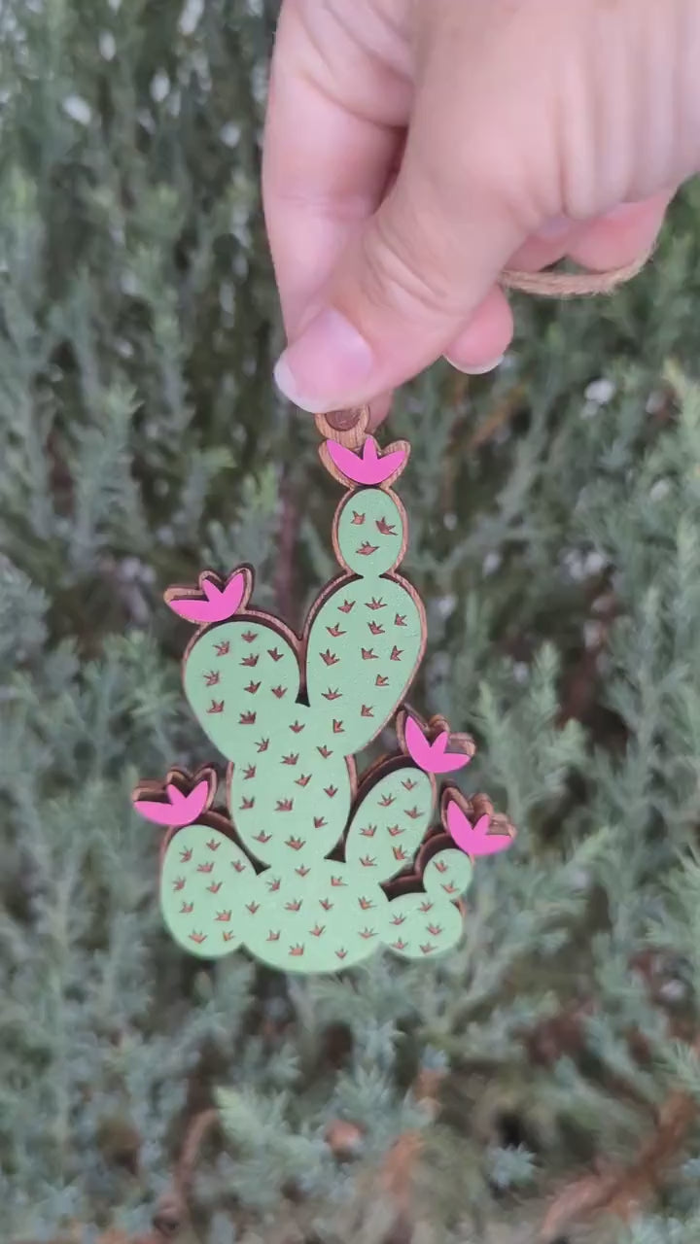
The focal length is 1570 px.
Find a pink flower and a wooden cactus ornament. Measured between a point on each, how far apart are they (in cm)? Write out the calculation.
Pink flower: pixel (209, 599), depth ~ 25.7 cm
Wooden cactus ornament: pixel (302, 753), depth ~ 26.8 cm
Gap across the image ~ 3.0 cm
Depth gap = 26.8 - 25.7 = 1.1 cm
Straight-line distance = sqrt(gap across the image**2 + depth gap**2) = sqrt(3.0**2 + 1.1**2) = 3.2 cm
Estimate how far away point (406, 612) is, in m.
0.262
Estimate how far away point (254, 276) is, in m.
0.333
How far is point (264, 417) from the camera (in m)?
0.331
